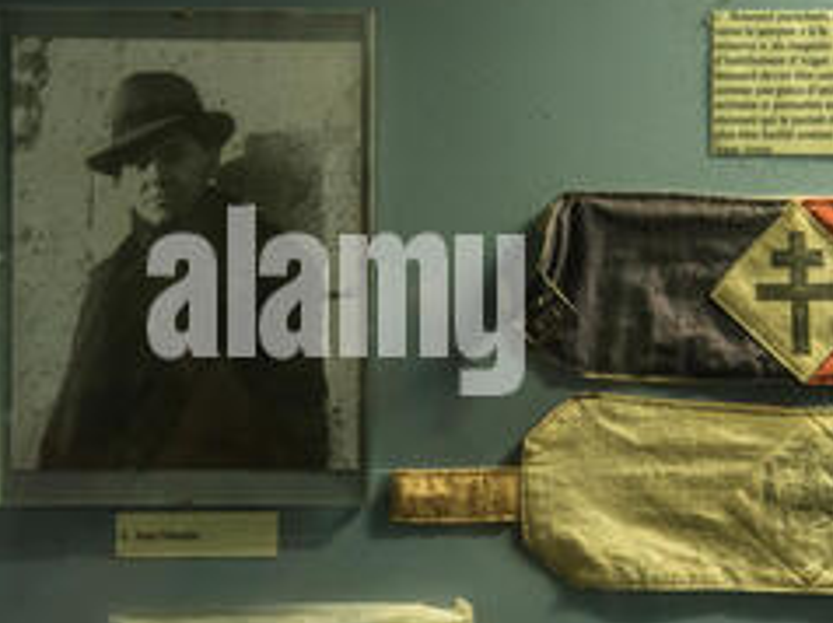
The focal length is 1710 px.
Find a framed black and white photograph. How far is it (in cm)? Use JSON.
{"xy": [180, 257], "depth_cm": 82.6}
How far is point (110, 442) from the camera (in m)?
0.824
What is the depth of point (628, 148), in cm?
84.1
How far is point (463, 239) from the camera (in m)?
0.836
